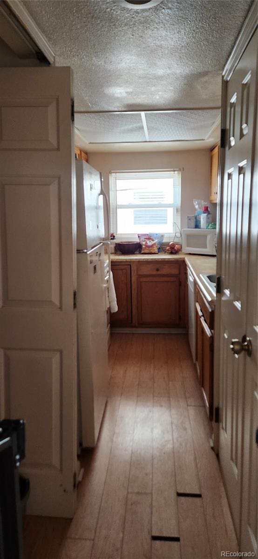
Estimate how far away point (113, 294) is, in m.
3.590
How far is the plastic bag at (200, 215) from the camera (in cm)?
488.3
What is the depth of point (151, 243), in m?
4.922
